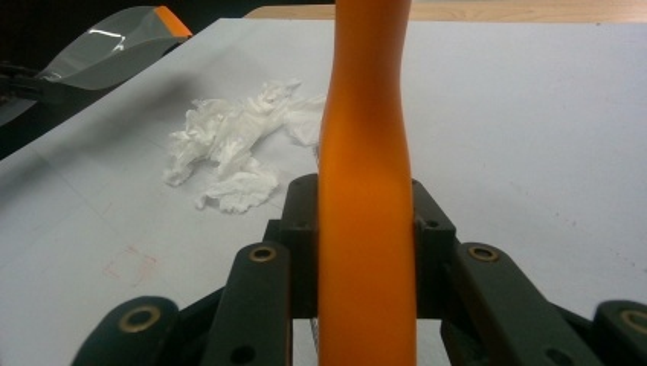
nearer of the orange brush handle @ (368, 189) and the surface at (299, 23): the orange brush handle @ (368, 189)
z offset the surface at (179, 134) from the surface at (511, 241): 0.14 meters
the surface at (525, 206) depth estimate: 0.20 meters
